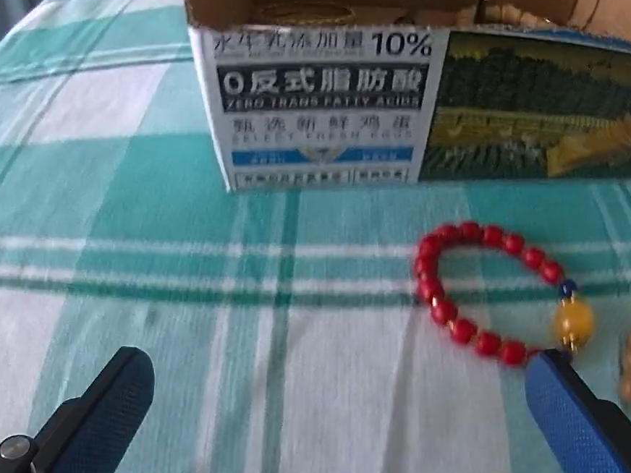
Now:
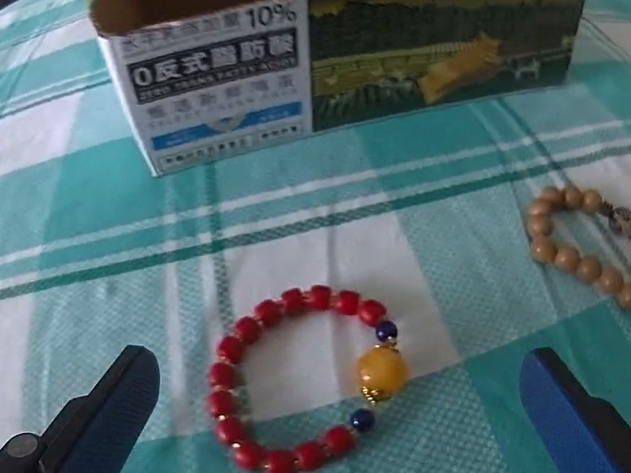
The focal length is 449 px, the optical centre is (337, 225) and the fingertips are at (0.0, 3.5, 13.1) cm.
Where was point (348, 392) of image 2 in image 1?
out of view
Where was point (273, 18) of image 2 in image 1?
[404, 48]
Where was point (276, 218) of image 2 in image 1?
[355, 281]
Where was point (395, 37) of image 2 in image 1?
[536, 99]
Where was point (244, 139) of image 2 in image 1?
[338, 174]
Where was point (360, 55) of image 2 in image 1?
[493, 110]
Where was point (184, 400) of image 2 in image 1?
[206, 472]
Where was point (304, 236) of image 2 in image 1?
[383, 313]
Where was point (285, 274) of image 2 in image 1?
[352, 354]
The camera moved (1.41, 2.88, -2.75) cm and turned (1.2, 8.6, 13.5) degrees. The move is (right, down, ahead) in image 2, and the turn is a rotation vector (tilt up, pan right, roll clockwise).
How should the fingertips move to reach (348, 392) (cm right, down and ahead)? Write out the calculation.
Same point in image 1: out of view, so can't triangulate
Estimated depth ≈ 14.4 cm
Right of the camera ≈ 0.4 cm
Down from the camera ≈ 5.6 cm
Offset = (right, down, depth) - fingertips = (0.4, 5.6, 14.4) - (0.0, 3.5, 13.1) = (0.4, 2.1, 1.3) cm
Between the fingers? no
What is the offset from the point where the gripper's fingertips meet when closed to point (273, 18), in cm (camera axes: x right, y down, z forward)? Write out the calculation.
Same point in image 1: (404, 48)
Lens distortion: too large to triangulate
Estimated depth ≈ 17.4 cm
Right of the camera ≈ -2.7 cm
Down from the camera ≈ -8.8 cm
Offset = (right, down, depth) - fingertips = (-2.7, -8.8, 17.4) - (0.0, 3.5, 13.1) = (-2.7, -12.3, 4.3) cm
Between the fingers? no
